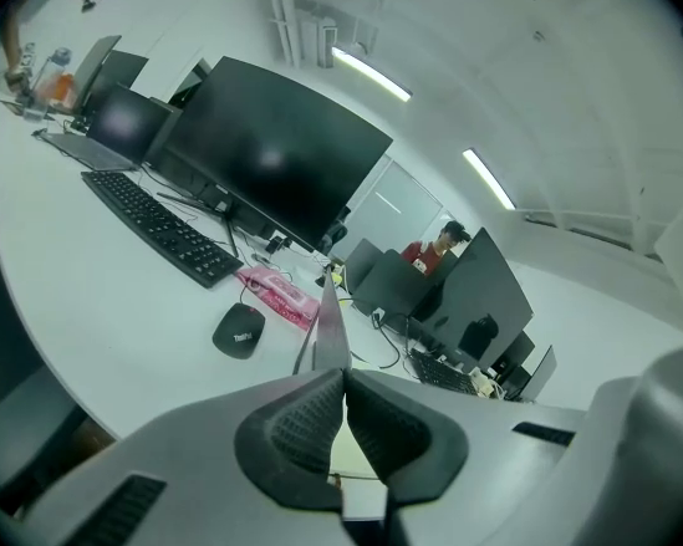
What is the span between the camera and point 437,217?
133.24 inches

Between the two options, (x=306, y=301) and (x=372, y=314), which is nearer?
(x=306, y=301)

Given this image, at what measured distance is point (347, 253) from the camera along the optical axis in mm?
3362

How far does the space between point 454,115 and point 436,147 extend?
70.6cm

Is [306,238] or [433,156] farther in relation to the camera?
[433,156]

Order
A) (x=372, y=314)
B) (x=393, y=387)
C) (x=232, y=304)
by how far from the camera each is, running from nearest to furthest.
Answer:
(x=393, y=387) → (x=232, y=304) → (x=372, y=314)

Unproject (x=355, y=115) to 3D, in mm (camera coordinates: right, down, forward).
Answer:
(35, -419, 414)

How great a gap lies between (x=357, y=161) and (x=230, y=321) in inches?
17.95

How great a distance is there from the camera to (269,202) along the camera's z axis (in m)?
0.472

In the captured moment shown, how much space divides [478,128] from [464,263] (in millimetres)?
3732

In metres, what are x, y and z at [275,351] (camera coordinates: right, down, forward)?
(-0.099, 0.117, 0.261)

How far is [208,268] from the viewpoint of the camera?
0.287 metres

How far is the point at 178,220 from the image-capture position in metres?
0.330

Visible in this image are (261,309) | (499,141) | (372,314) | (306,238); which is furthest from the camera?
(499,141)

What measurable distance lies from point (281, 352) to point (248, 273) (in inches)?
7.52

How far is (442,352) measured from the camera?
683 mm

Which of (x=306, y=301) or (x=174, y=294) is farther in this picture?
(x=306, y=301)

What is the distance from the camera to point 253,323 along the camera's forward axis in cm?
24.1

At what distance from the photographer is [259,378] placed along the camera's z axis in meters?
0.200

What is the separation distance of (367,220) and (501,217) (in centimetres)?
329.5

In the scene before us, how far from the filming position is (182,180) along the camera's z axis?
1.615 ft

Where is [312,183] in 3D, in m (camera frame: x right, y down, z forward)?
(-0.074, -0.232, 0.460)

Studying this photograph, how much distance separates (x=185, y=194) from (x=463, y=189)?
4358mm
